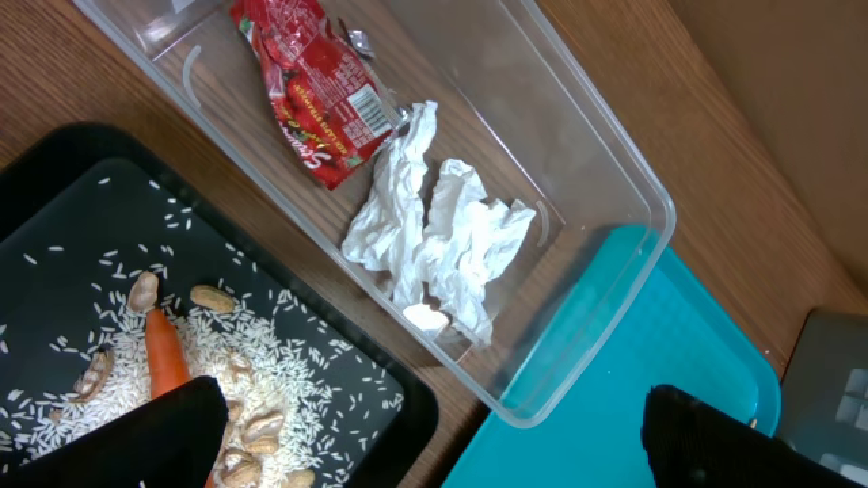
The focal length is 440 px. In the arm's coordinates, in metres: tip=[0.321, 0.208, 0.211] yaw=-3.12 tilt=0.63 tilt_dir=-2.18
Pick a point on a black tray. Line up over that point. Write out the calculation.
Black tray: at (86, 153)
Spot straight below the gripper: (305, 307)
Gap right in the image ≈ -0.123 m
Gap up in the image ≈ 0.091 m
Image right, in the arm's axes = (cos(yaw), sin(yaw)) = (cos(-3.12), sin(-3.12)) = (-1.000, -0.022)
Image up, in the arm's axes = (-sin(yaw), cos(yaw)) = (0.022, -1.000)
Move = gap right × image right + gap up × image up = -0.123 × (-1.000, -0.022) + 0.091 × (0.022, -1.000) = (0.125, -0.088) m
Goal = tip + move = (0.321, 0.208) + (0.125, -0.088) = (0.446, 0.120) m
Distance to move = √(0.125² + (-0.088)²) = 0.153 m
Lined up before moving (within 0.02 m)? 0.153 ≥ 0.02, so no
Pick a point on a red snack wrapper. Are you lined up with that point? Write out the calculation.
Red snack wrapper: at (327, 103)
Spot straight below the gripper: (305, 307)
Gap right in the image ≈ 0.008 m
Gap up in the image ≈ 0.132 m
Image right, in the arm's axes = (cos(yaw), sin(yaw)) = (cos(-3.12), sin(-3.12)) = (-1.000, -0.022)
Image up, in the arm's axes = (-sin(yaw), cos(yaw)) = (0.022, -1.000)
Move = gap right × image right + gap up × image up = 0.008 × (-1.000, -0.022) + 0.132 × (0.022, -1.000) = (-0.005, -0.132) m
Goal = tip + move = (0.321, 0.208) + (-0.005, -0.132) = (0.316, 0.076) m
Distance to move = √((-0.005)² + (-0.132)²) = 0.132 m
Lined up (within 0.02 m)? 0.132 ≥ 0.02, so no
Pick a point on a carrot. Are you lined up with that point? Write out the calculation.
Carrot: at (167, 365)
Spot straight below the gripper: (305, 307)
Gap right in the image ≈ -0.077 m
Gap up in the image ≈ -0.028 m
Image right, in the arm's axes = (cos(yaw), sin(yaw)) = (cos(-3.12), sin(-3.12)) = (-1.000, -0.022)
Image up, in the arm's axes = (-sin(yaw), cos(yaw)) = (0.022, -1.000)
Move = gap right × image right + gap up × image up = -0.077 × (-1.000, -0.022) + (-0.028) × (0.022, -1.000) = (0.076, 0.030) m
Goal = tip + move = (0.321, 0.208) + (0.076, 0.030) = (0.397, 0.238) m
Distance to move = √(0.076² + 0.030²) = 0.082 m
Lined up (within 0.02 m)? 0.082 ≥ 0.02, so no
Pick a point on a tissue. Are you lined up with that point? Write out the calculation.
Tissue: at (384, 237)
Spot straight below the gripper: (305, 307)
Gap right in the image ≈ 0.048 m
Gap up in the image ≈ 0.047 m
Image right, in the arm's axes = (cos(yaw), sin(yaw)) = (cos(-3.12), sin(-3.12)) = (-1.000, -0.022)
Image up, in the arm's axes = (-sin(yaw), cos(yaw)) = (0.022, -1.000)
Move = gap right × image right + gap up × image up = 0.048 × (-1.000, -0.022) + 0.047 × (0.022, -1.000) = (-0.047, -0.048) m
Goal = tip + move = (0.321, 0.208) + (-0.047, -0.048) = (0.274, 0.160) m
Distance to move = √((-0.047)² + (-0.048)²) = 0.067 m
Lined up (within 0.02 m)? 0.067 ≥ 0.02, so no
